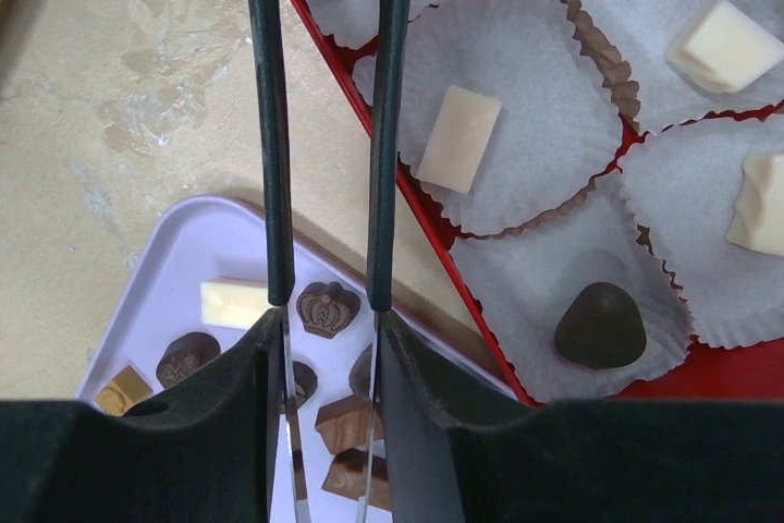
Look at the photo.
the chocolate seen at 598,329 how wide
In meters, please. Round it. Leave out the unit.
0.03
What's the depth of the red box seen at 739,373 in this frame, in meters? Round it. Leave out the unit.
0.16
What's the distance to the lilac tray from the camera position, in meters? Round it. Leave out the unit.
0.23
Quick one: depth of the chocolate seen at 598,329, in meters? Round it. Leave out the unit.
0.18
